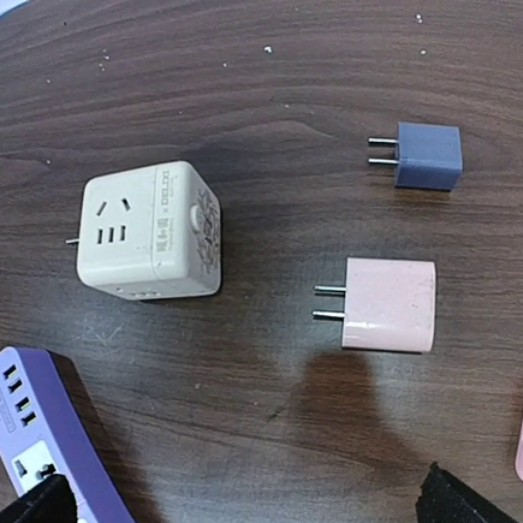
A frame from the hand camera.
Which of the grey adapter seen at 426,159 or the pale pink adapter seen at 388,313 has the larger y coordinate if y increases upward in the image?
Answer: the grey adapter
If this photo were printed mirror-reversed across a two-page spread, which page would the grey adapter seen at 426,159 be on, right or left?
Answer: left
